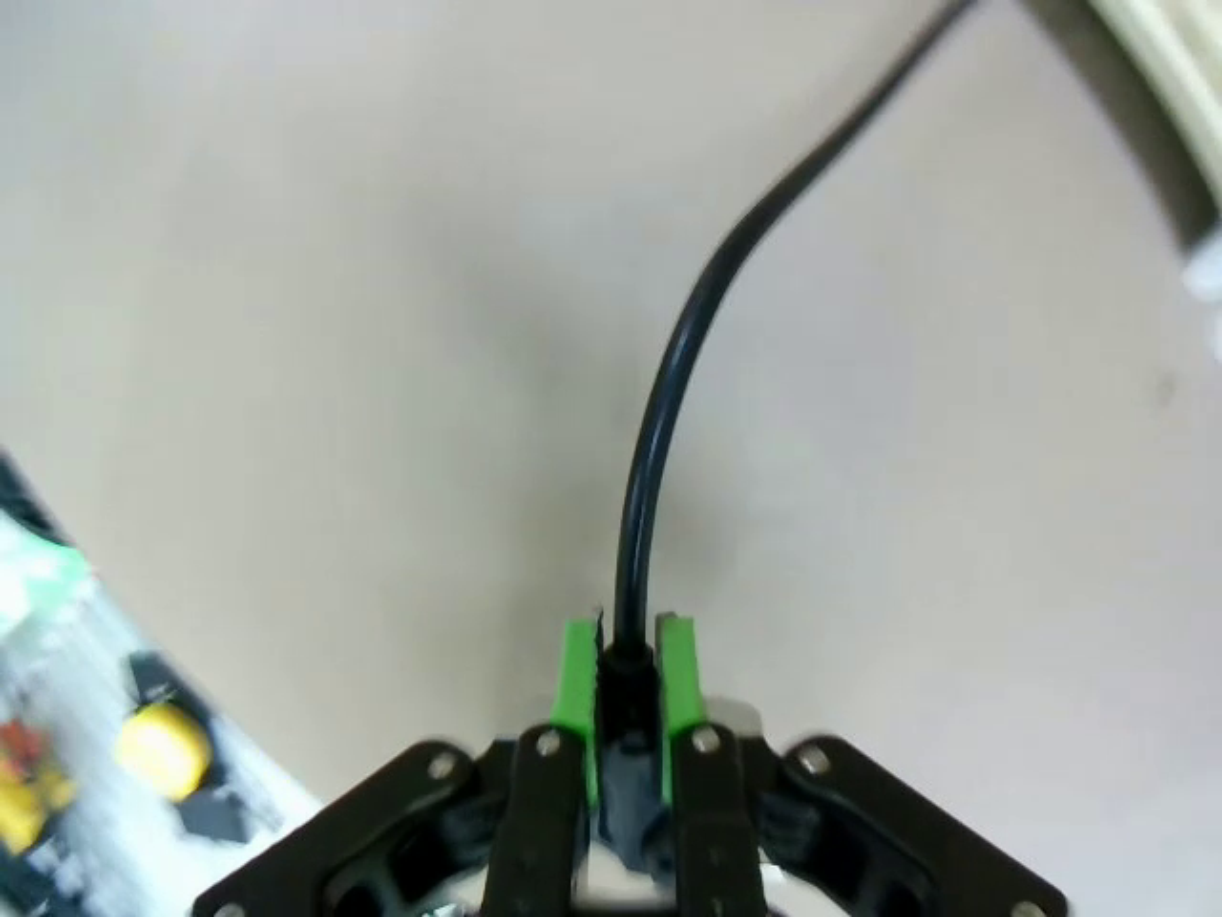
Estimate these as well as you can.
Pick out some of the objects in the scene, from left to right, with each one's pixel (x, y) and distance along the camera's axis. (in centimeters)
1. green plastic object: [39, 575], 34.7 cm
2. yellow and black object: [168, 740], 35.6 cm
3. green plastic object: [573, 709], 11.3 cm
4. green plastic object: [684, 707], 11.3 cm

